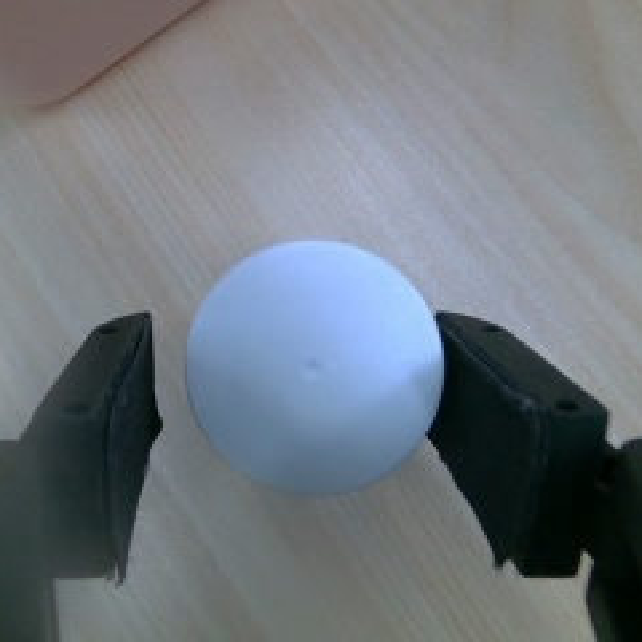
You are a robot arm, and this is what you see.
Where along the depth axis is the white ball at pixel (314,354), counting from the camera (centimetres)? 8.3 centimetres.
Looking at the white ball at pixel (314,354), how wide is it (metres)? 0.037 metres.
